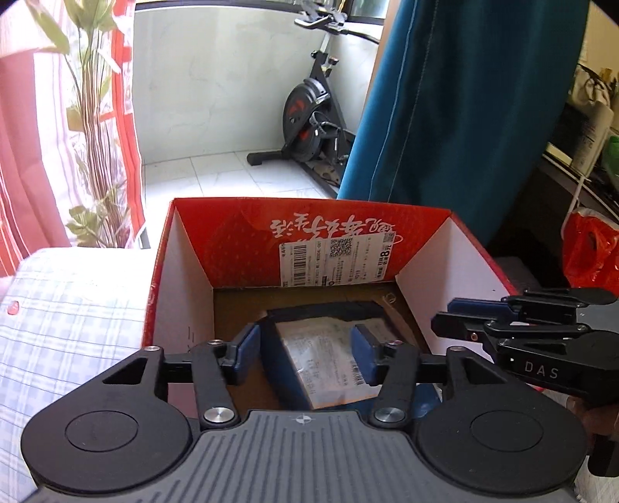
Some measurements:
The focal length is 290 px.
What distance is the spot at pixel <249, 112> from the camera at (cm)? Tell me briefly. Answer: I'd estimate 168.2 centimetres.
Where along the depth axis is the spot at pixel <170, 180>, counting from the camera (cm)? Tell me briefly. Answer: I'd estimate 147.4 centimetres.
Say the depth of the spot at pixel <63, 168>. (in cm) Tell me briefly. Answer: It's about 38.3 centimetres away.
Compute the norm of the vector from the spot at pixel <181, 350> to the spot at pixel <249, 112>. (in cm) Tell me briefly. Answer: approx 183.8 centimetres
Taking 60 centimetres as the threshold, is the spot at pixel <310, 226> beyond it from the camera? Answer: Nope.
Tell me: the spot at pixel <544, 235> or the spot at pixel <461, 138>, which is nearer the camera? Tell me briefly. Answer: That's the spot at pixel <461, 138>.
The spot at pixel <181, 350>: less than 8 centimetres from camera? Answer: Nope.
